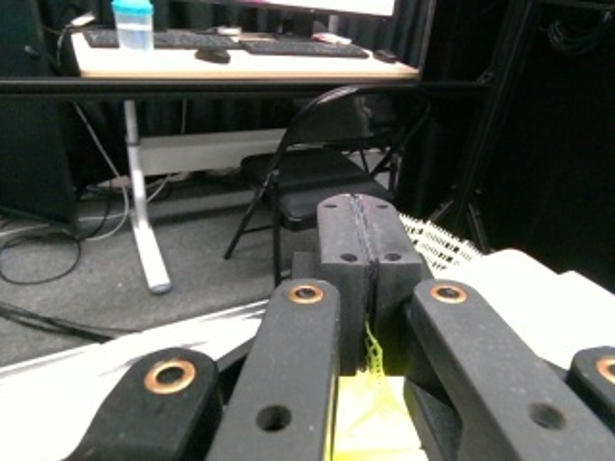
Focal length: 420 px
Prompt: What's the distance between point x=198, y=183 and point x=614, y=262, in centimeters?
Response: The distance is about 176.4 centimeters.

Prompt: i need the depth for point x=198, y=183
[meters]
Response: Close to 2.136 meters.

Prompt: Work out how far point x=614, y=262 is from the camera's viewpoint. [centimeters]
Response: I'd estimate 114.3 centimeters.

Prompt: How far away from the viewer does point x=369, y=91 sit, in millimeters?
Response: Its depth is about 993 millimeters.

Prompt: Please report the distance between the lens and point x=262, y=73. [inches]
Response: Its depth is about 42.9 inches.

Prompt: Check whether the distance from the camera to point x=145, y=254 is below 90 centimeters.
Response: no

